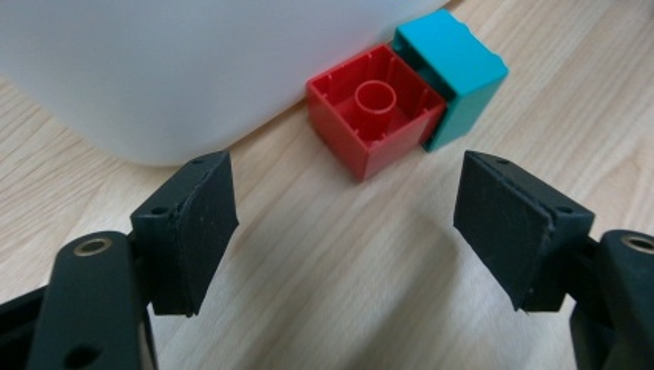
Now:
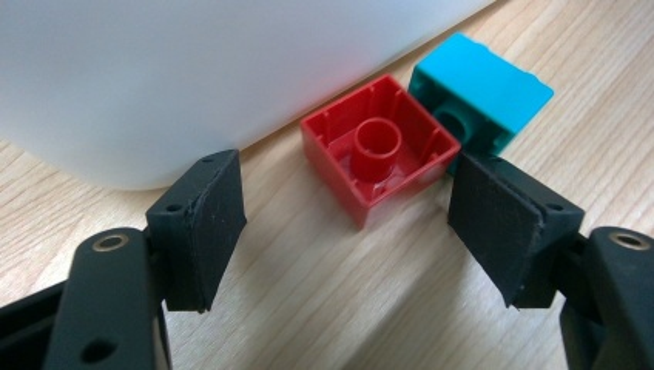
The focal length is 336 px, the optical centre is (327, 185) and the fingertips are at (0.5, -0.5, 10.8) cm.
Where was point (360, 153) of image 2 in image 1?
[360, 109]
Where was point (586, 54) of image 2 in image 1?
[551, 28]
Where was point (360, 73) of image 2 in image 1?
[361, 48]
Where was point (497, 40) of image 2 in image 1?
[472, 18]
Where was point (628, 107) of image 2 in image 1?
[586, 73]
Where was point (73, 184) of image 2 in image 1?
[90, 154]
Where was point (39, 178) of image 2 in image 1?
[57, 150]
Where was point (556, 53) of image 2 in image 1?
[524, 27]
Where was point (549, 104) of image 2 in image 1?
[518, 71]
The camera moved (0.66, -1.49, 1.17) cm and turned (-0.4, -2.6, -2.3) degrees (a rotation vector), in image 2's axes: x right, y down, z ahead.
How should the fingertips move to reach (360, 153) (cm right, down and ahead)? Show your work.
Same point in image 1: (360, 109)
Lens distortion: small
Without the rotation = (360, 109) rotated by (0.4, 2.6, 2.3) degrees = (379, 108)
Shift in y = 108 - 153 = -45 px
Pixels from centre = 108 - 185 = -77 px
Depth = (focal length * move down - pixels from centre * move ahead) / shift = (336 * (-1.49) - (-77) * 1.17) / (-45) = (-500.64 - (-90.09)) / (-45) = -410.55 / (-45) = 9.1 cm
Right of the camera = (x - centre x) * depth / focal length = (360 - 327) * 9.1 / 336 = 0.9 cm
Down from the camera = (y - centre y) * depth / focal length = (153 - 185) * 9.1 / 336 = -0.9 cm
From the fingertips = (right, down, depth) - fingertips = (0.9, -0.9, 9.1) - (0.5, -0.5, 10.8) = (0.4, -0.4, -1.7) cm
If I closed now, would that point be between the fingertips? yes
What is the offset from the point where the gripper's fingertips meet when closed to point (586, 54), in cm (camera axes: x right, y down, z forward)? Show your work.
Same point in image 1: (551, 28)
Lens distortion: small
Without the rotation = (551, 28) rotated by (0.4, 2.6, 2.3) degrees = (581, 30)
Shift in y = 30 - 54 = -24 px
Pixels from centre = 30 - 185 = -155 px
Depth = (focal length * move down - pixels from centre * move ahead) / shift = (336 * (-1.49) - (-155) * 1.17) / (-24) = (-500.64 - (-181.35)) / (-24) = -319.29 / (-24) = 13.3 cm
Right of the camera = (x - centre x) * depth / focal length = (586 - 327) * 13.3 / 336 = 10.3 cm
Down from the camera = (y - centre y) * depth / focal length = (54 - 185) * 13.3 / 336 = -5.2 cm
From the fingertips = (right, down, depth) - fingertips = (10.3, -5.2, 13.3) - (0.5, -0.5, 10.8) = (9.8, -4.7, 2.5) cm
If I closed now, would that point be between the fingertips? no
